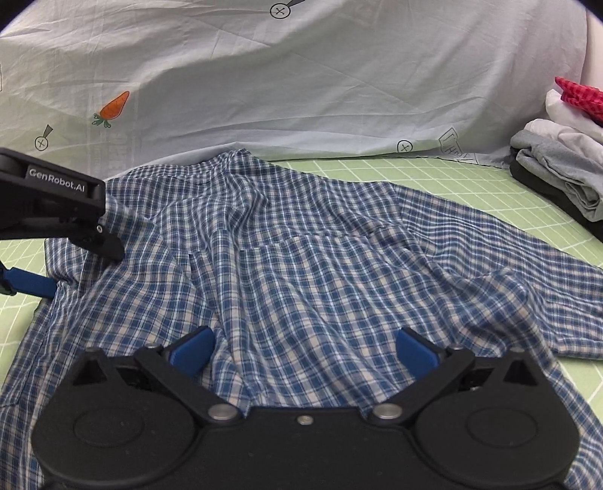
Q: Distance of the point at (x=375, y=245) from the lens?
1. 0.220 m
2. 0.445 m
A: 1.
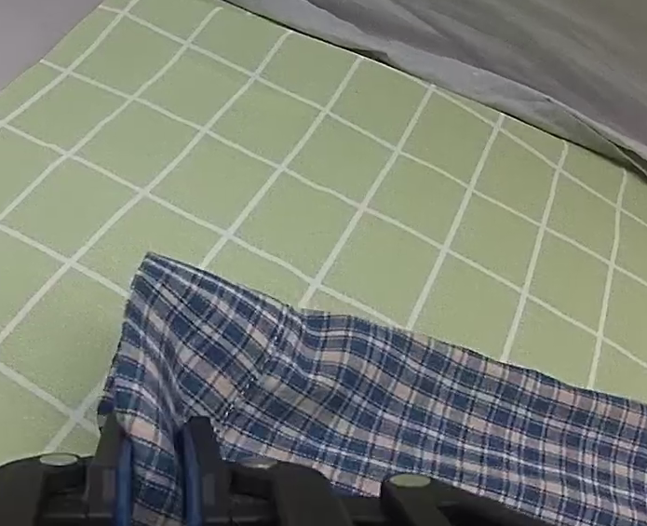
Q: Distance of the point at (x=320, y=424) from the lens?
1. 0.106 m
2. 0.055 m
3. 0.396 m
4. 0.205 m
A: 4.
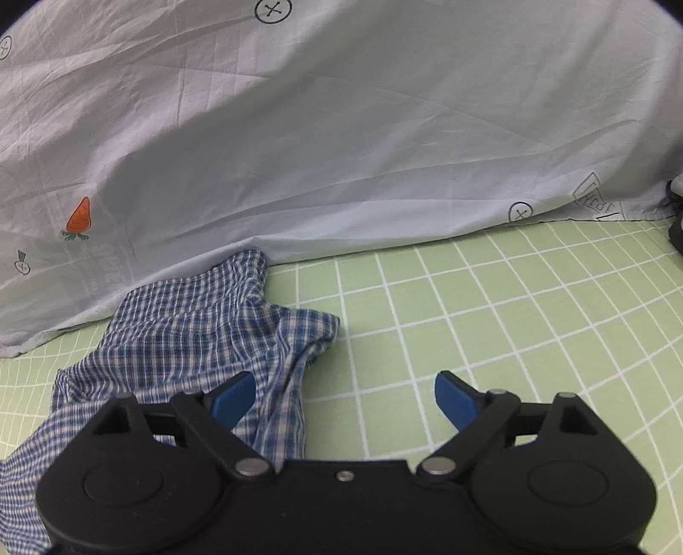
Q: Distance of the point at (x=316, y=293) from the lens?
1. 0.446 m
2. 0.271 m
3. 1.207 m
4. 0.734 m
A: 2.
